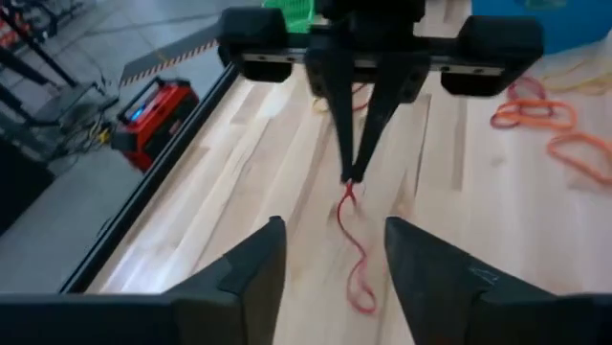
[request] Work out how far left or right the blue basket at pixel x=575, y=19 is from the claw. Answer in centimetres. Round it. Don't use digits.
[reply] right: thirty centimetres
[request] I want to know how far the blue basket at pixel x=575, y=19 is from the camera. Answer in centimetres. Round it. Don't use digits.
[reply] thirty-six centimetres
